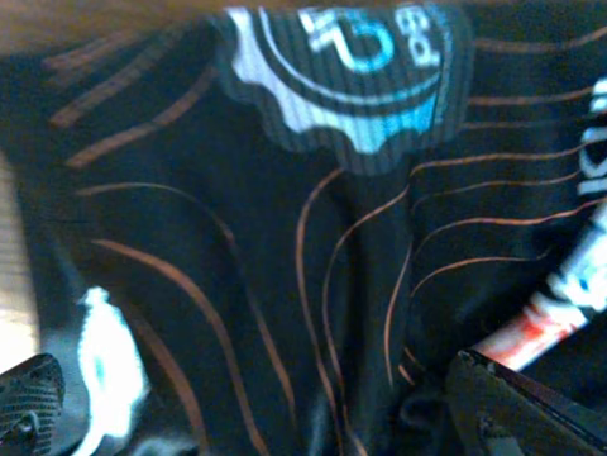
[INFO] the black fabric seen at [329, 228] from fingertips, gripper axes (centimeters; count left and down and forward as positive): (-1.9, -2.8, 1.9)
